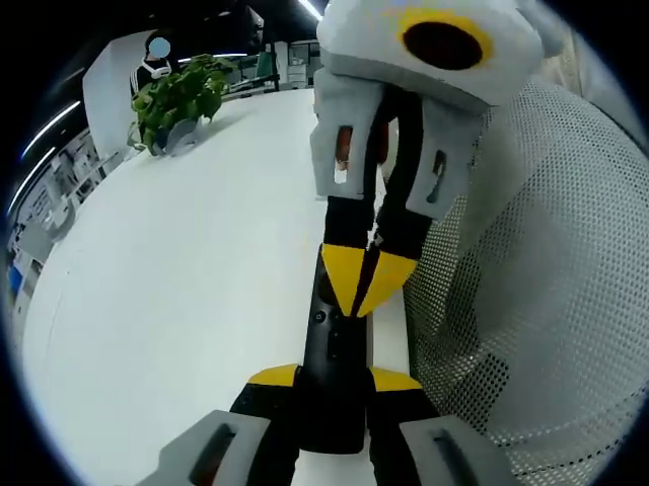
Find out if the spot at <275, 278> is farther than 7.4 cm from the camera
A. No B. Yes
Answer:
B
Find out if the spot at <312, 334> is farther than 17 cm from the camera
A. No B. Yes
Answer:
A
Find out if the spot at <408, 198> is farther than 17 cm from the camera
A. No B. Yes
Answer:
A
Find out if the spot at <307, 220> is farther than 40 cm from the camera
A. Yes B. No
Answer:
B
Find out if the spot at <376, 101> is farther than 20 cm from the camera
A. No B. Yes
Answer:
A
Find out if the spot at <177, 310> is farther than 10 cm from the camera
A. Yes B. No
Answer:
A
